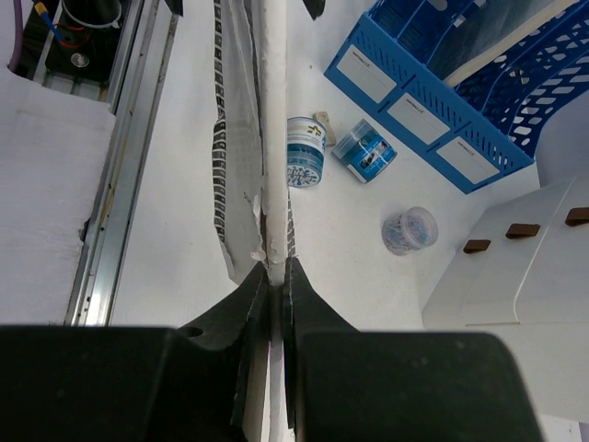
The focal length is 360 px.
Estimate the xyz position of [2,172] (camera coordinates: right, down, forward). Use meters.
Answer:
(-0.313, -0.058, 0.381)

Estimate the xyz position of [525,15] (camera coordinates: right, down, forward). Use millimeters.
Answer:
(263, -240, 405)

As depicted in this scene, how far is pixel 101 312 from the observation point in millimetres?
381

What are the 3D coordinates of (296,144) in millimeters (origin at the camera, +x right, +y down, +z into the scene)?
(2, -103, 452)

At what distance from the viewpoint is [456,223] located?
592 mm

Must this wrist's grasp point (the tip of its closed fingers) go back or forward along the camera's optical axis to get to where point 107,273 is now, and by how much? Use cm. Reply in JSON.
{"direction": "forward", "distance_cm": 24.6}

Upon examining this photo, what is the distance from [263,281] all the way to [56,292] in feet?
1.144

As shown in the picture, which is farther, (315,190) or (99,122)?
(315,190)

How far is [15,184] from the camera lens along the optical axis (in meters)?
0.382

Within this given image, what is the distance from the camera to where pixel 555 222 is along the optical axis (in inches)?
17.03

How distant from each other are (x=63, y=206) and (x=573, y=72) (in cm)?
68.8

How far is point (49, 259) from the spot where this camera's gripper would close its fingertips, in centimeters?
33.6

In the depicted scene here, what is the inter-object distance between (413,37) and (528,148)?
302 mm

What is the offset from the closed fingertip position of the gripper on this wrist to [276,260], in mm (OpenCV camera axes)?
(1, -6, -37)

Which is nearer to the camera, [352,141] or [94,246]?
[94,246]

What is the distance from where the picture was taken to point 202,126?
480 millimetres

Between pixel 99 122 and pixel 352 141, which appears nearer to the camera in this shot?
pixel 99 122

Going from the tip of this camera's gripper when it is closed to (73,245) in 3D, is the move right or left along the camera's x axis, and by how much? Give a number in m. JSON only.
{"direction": "left", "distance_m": 0.232}

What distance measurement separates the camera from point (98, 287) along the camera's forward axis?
38.8 centimetres

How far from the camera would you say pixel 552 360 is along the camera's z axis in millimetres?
380

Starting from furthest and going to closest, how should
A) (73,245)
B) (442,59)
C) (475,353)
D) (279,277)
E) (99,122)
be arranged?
(442,59) → (99,122) → (73,245) → (279,277) → (475,353)

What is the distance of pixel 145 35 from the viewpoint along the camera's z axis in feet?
1.673

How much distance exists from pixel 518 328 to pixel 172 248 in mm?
394

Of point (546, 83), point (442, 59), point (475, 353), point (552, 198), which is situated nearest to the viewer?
point (475, 353)

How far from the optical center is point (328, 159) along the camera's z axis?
537 millimetres

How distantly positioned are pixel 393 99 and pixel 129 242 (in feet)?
1.374

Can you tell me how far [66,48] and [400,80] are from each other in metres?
0.438
